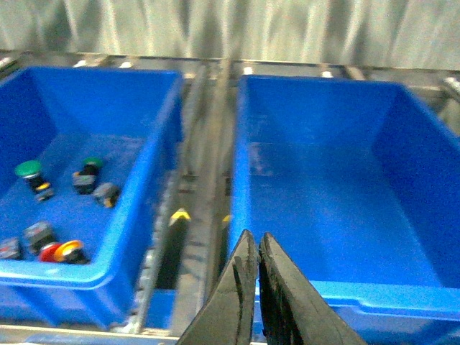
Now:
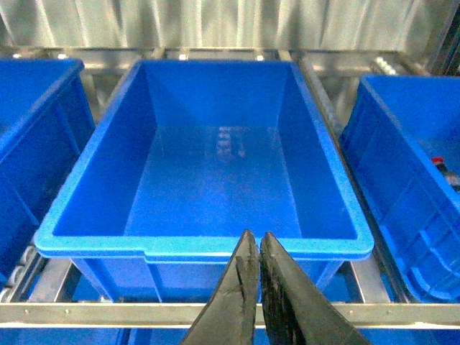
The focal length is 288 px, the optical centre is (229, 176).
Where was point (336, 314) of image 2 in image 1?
on the gripper
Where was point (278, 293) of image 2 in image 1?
on the gripper
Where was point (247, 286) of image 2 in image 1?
on the gripper
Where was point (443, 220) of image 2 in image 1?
out of view
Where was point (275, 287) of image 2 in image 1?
on the gripper
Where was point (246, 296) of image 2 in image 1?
on the gripper
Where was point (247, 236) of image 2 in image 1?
on the gripper
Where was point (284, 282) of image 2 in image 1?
on the gripper
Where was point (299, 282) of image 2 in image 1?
on the gripper
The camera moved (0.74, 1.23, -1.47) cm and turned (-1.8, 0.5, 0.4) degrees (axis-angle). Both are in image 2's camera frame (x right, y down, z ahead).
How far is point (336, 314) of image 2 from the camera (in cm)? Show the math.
Same point in image 1: it moves with the camera, so can't triangulate
Depth by eye ~ 5.9 cm
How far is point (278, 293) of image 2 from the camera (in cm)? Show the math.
Same point in image 1: it moves with the camera, so can't triangulate
Depth by eye ~ 7.1 cm
